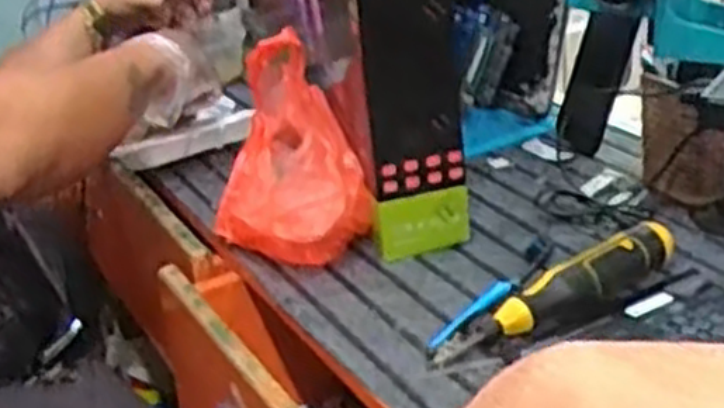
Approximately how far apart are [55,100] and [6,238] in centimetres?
22.5

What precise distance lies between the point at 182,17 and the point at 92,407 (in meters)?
0.60

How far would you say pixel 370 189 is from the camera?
0.88 metres

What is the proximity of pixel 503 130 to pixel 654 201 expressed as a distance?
0.808ft

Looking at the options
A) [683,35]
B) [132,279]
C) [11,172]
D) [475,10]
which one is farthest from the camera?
[132,279]

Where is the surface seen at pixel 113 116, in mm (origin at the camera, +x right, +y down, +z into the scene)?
(-235, -83, 952)

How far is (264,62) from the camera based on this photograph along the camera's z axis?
90.8 centimetres

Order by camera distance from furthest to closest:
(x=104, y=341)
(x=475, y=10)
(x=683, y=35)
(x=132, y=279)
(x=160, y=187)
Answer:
(x=104, y=341), (x=132, y=279), (x=475, y=10), (x=160, y=187), (x=683, y=35)

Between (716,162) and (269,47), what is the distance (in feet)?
1.32

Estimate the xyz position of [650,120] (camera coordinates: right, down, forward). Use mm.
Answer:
(265, -78, 958)

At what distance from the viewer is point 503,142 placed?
3.606 ft

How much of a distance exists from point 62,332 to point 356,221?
1.467 ft

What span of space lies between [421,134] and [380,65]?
7.0 cm

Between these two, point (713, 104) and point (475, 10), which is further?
point (475, 10)

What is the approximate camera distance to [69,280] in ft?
5.03

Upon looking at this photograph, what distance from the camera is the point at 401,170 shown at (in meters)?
0.85

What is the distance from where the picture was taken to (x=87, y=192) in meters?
1.26

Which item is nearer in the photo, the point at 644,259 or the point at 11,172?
the point at 644,259

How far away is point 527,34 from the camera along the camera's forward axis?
1138 millimetres

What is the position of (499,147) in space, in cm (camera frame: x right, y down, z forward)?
(14.4, -6.0, 108.4)

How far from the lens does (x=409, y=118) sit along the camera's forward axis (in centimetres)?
83.0

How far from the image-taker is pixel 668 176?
91.7cm

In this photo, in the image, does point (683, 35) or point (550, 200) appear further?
point (550, 200)
